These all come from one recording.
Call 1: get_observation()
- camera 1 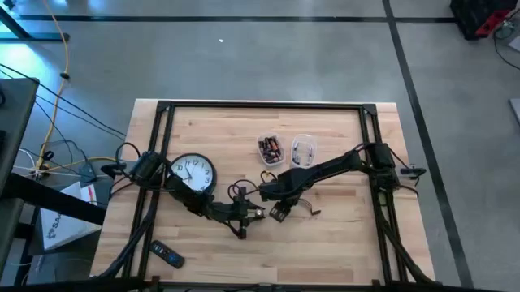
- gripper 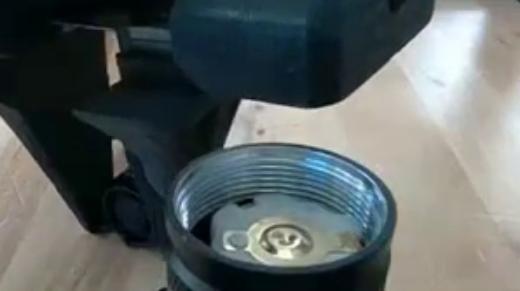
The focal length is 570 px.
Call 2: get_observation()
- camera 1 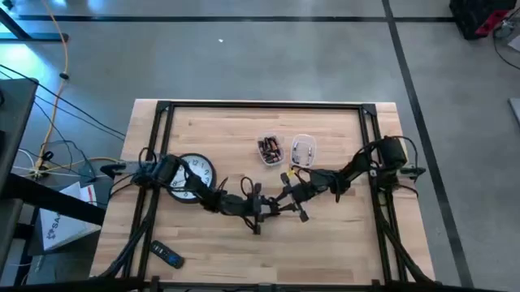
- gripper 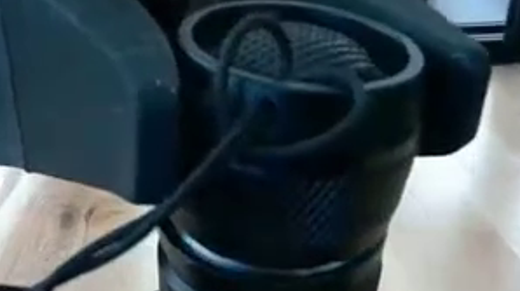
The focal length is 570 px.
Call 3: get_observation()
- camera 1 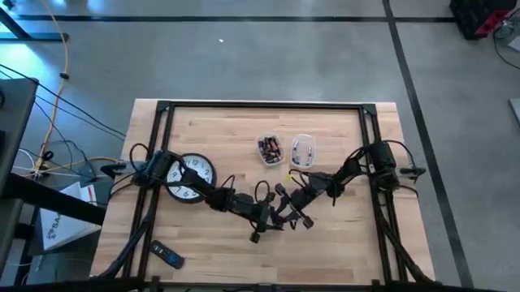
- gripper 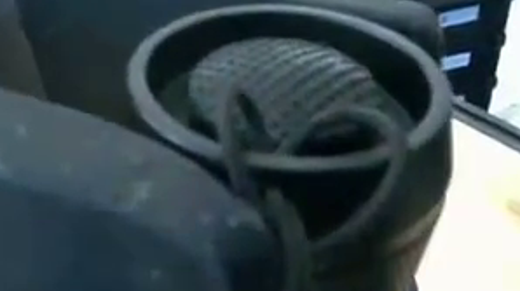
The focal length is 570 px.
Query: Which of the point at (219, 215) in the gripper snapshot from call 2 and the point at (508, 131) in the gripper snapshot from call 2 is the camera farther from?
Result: The point at (508, 131) in the gripper snapshot from call 2
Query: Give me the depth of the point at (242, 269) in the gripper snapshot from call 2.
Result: ~6.2 centimeters
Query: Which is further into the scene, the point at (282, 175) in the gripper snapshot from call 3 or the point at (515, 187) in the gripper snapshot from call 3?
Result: The point at (515, 187) in the gripper snapshot from call 3
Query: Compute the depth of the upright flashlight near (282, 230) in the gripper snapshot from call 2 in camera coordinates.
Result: ~5.9 centimeters
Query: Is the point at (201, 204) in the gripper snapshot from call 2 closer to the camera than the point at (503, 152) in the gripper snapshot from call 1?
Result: Yes
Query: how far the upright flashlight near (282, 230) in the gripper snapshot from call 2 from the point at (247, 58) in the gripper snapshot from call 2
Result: ~1.9 centimeters
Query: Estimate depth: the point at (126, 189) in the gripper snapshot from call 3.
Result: ~4.2 centimeters
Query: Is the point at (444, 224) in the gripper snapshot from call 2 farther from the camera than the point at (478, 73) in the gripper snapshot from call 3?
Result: No
